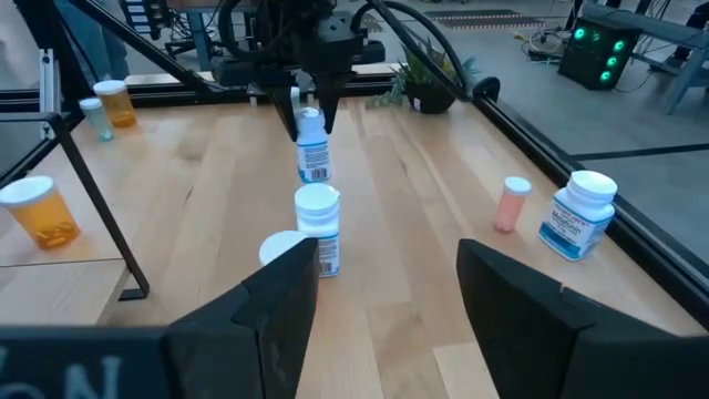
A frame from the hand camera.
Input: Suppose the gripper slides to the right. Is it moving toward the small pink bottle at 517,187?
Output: yes
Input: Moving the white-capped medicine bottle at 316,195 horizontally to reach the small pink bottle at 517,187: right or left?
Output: right
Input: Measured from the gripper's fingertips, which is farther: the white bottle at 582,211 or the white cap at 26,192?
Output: the white cap
